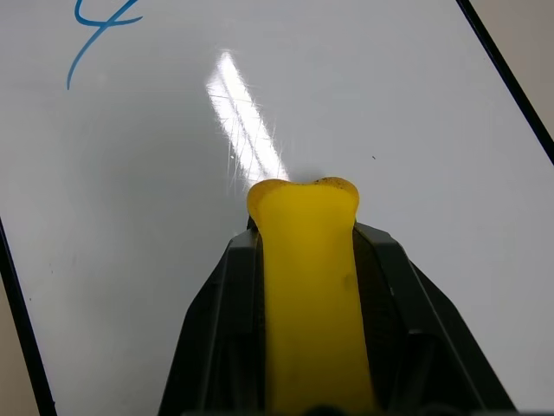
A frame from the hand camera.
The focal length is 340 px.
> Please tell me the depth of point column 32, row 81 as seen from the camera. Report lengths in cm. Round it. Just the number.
13
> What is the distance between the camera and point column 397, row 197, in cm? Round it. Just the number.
13
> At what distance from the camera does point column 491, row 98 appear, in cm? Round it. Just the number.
14
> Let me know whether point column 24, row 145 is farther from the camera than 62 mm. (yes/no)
Yes.
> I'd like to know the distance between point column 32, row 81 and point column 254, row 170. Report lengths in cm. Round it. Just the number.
9
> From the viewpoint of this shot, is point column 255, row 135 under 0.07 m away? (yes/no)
No.
